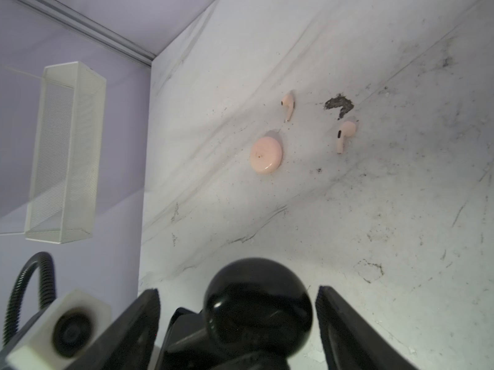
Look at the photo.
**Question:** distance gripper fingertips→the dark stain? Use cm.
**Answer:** It measures 23.1 cm.

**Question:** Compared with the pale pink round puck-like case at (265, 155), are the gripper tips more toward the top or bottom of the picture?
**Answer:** The gripper tips are nearer the bottom of the picture than the pale pink round puck-like case at (265, 155).

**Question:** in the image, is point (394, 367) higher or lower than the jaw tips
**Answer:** In the image, point (394, 367) appears lower than the jaw tips.

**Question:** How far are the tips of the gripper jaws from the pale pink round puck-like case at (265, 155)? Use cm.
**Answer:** 20.8 cm from the fingertips.

